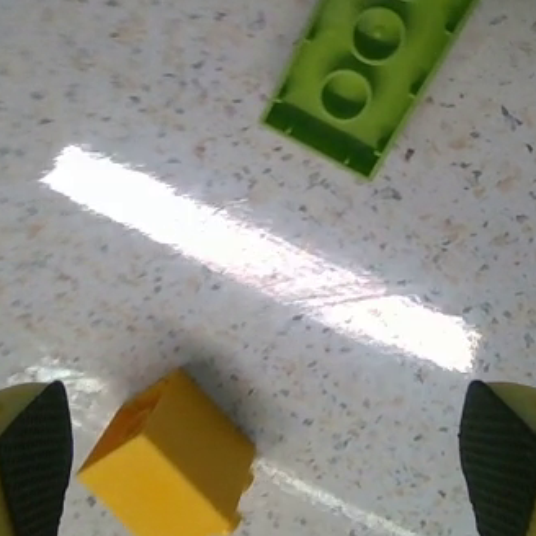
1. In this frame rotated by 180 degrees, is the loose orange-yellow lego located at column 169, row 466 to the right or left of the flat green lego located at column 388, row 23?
right
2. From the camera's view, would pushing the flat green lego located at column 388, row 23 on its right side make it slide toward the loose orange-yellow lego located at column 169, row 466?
yes
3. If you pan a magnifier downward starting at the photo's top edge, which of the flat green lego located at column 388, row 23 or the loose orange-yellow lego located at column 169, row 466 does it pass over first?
the flat green lego
